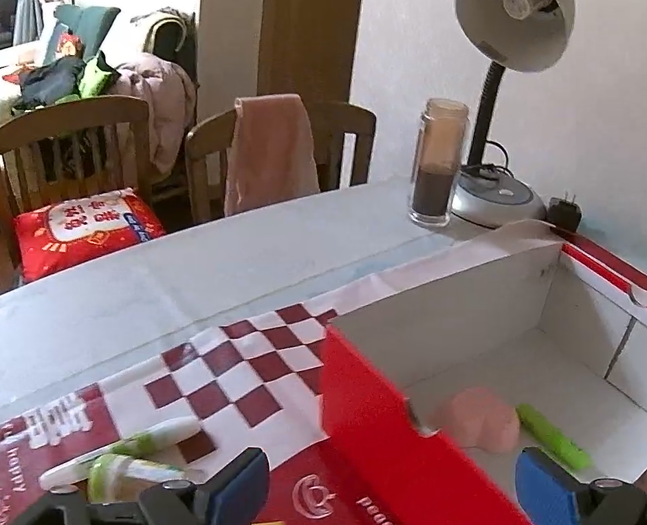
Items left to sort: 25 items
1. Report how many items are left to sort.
There are 25 items left to sort.
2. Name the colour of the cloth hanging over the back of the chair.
Pink
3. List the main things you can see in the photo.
Table, chairs, lamp, jar, open box, markers, cushion, towel
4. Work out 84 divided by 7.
12
5. Estimate the distance from the camera to the pink heart-shaped soft block at [485, 419]. (Unit: millimeters) A rough figure will do. Reply in plain English.
385 mm.
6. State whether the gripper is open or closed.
The gripper is open.
7. Which object, the point at [173, 84] or the lime-green marker pen at [554, 436], has more distance to the camera? Reply in plain English.
The point at [173, 84] sits farther back.
